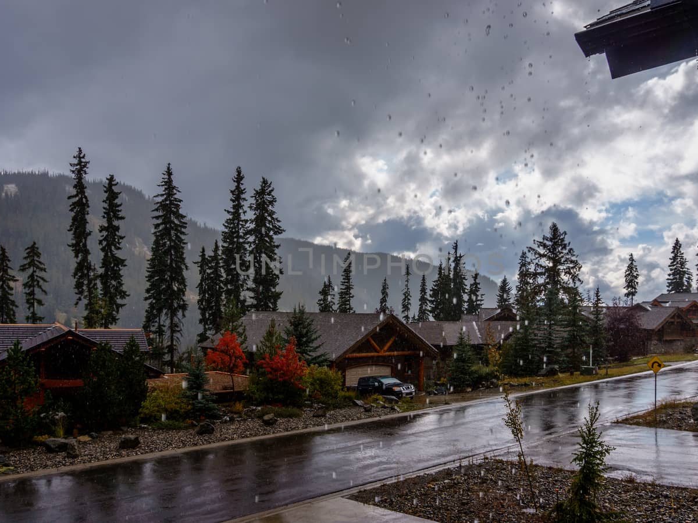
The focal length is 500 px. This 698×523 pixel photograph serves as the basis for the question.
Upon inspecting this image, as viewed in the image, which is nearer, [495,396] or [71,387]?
[71,387]

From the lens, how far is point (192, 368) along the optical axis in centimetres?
2330

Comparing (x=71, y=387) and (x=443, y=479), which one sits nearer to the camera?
(x=443, y=479)

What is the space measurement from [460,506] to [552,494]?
2.16 meters

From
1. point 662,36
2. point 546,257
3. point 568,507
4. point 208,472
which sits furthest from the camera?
point 546,257

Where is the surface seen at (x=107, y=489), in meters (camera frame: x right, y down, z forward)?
(-6.06, 5.74, 12.95)

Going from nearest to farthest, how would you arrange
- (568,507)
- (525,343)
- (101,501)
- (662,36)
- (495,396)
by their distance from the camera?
(662,36), (568,507), (101,501), (495,396), (525,343)

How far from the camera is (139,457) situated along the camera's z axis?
16337 millimetres

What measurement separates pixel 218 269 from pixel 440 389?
27.3m

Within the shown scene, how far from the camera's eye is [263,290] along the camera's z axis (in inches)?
2076

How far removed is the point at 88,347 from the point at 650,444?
23.1m

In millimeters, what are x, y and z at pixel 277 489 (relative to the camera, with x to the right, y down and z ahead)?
(-1759, 5656, 12604)

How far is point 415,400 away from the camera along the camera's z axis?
30.9 meters

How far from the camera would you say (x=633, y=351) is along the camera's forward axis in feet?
184

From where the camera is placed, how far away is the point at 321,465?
15.0m

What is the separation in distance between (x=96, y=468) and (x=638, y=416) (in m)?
21.4

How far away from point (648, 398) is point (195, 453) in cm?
2392

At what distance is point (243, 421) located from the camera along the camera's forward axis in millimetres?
22326

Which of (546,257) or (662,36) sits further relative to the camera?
(546,257)

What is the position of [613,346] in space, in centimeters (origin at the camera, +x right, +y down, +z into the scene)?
(2925, 942, 5466)

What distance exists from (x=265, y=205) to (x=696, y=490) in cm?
4666

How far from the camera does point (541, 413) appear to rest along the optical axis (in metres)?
23.7

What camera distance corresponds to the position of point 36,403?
2232 centimetres
